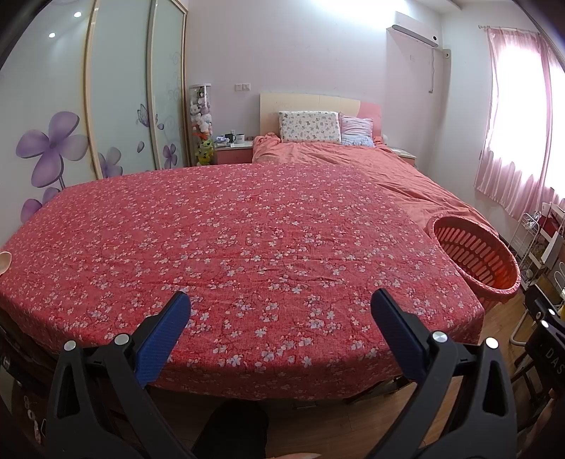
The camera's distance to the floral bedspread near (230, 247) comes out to 30.5 centimetres.
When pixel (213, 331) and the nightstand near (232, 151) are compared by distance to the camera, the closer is pixel (213, 331).
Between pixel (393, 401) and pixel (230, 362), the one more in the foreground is pixel (230, 362).
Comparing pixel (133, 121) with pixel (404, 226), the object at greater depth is pixel (133, 121).
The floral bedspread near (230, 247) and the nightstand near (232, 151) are 205.8 centimetres apart.
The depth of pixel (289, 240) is 32.4 centimetres.
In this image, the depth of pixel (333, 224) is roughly 36.4 centimetres.
